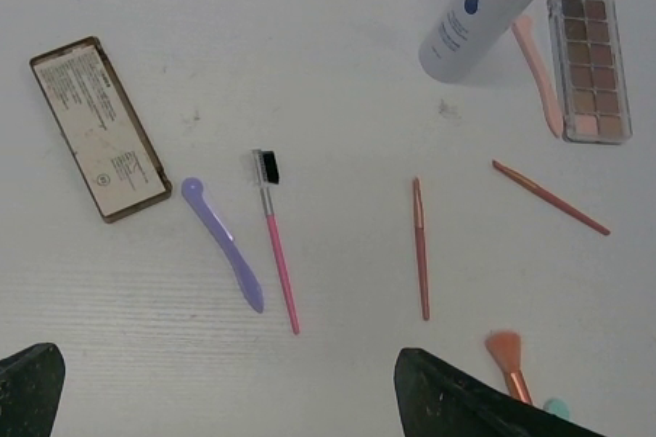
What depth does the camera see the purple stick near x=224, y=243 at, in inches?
Its depth is about 15.4 inches.

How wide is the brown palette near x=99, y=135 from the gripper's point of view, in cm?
It measures about 5.1 centimetres.

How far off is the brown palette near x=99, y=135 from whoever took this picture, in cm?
The brown palette near x=99, y=135 sits about 38.6 centimetres away.

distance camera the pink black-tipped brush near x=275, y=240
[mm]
It's about 396 millimetres away.

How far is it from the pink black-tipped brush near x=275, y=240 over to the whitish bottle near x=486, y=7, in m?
About 0.201 metres.

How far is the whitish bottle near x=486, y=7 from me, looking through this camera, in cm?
Roughly 35.8 centimetres.

